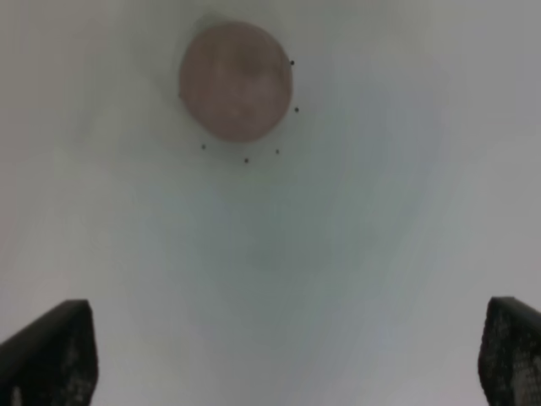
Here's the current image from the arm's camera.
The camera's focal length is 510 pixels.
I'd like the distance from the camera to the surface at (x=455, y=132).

33.4 centimetres

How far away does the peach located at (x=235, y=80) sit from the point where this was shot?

28.5 centimetres

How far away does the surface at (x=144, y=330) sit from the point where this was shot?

31.0 centimetres

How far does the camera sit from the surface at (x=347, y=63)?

34.2 centimetres

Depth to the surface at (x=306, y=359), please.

30.9 centimetres

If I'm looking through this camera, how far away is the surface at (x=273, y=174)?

32.8 centimetres

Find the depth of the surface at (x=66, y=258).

31.7 centimetres

